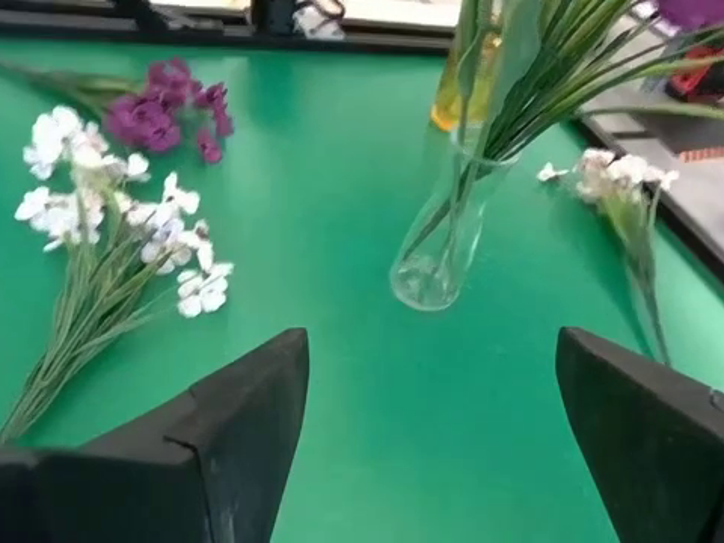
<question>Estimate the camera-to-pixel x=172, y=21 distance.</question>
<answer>57.5 centimeters from the camera.</answer>
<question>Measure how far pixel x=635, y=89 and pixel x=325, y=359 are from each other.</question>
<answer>Looks like 335.2 centimeters.</answer>
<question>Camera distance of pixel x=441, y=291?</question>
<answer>Roughly 38.7 centimeters.</answer>
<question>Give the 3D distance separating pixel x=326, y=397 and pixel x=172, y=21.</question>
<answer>Estimated: 48.7 centimeters.</answer>
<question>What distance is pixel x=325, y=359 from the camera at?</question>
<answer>35.6 centimeters.</answer>
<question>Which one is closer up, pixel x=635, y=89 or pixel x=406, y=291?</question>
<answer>It's pixel x=406, y=291.</answer>
